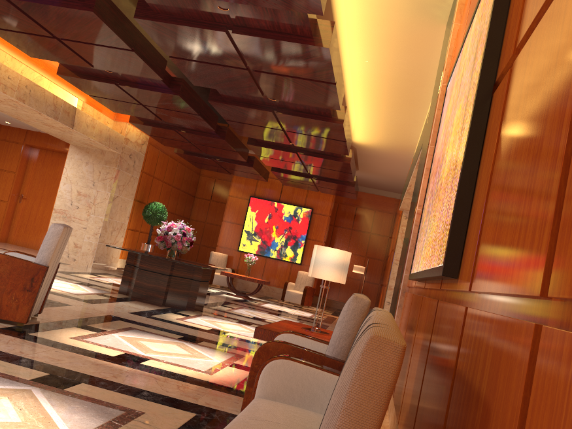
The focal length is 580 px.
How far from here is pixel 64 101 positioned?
1092 centimetres

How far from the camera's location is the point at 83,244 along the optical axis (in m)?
13.4

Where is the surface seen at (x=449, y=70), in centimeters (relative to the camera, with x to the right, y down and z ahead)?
(150, -131, 528)

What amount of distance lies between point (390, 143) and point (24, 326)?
30.7 feet

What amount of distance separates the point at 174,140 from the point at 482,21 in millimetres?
11400

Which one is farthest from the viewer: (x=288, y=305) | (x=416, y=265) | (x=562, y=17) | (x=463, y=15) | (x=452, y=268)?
(x=288, y=305)

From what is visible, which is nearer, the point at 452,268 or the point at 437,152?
the point at 452,268

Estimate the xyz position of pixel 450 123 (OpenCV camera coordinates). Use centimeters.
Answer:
(92, -50, 322)

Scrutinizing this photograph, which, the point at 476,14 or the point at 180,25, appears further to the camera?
the point at 180,25

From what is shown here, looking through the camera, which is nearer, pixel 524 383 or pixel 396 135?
pixel 524 383

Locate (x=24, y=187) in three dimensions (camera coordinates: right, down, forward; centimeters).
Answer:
(-707, -73, 1565)

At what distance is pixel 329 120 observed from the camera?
8744mm

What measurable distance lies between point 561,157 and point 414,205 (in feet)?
14.8

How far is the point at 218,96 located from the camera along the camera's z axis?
29.7 ft

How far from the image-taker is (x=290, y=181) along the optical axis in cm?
1579

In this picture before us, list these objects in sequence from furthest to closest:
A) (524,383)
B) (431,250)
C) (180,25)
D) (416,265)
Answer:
(180,25) > (416,265) > (431,250) > (524,383)

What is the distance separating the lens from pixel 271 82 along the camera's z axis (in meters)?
7.43

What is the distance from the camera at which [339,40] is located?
7891 millimetres

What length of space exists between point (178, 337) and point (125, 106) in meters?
5.84

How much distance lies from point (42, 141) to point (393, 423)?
538 inches

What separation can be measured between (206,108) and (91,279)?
12.5ft

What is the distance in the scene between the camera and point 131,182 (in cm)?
1442

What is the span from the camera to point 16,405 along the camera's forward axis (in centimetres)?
312
